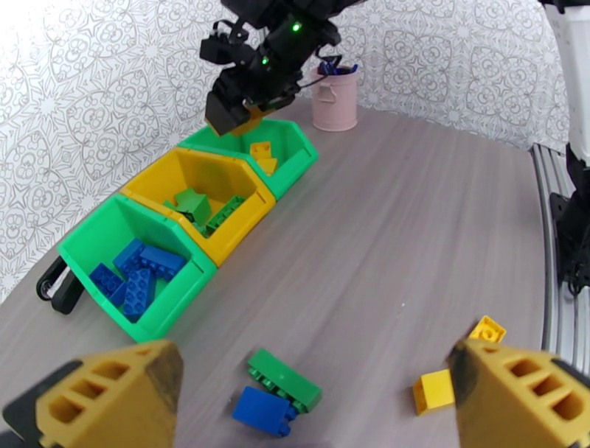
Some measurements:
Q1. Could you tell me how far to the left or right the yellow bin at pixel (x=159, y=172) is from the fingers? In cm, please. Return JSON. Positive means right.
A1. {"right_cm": -21.8}

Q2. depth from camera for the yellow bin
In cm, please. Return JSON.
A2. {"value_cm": 40.5}

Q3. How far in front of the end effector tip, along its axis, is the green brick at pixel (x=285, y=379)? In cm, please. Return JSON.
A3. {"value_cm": 7.8}

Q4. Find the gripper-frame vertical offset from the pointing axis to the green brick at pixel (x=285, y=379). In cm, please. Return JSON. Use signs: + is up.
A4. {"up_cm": -13.6}

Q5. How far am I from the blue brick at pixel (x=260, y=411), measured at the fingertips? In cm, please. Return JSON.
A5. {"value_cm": 15.8}

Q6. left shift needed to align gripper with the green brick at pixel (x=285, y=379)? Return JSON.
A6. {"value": true}

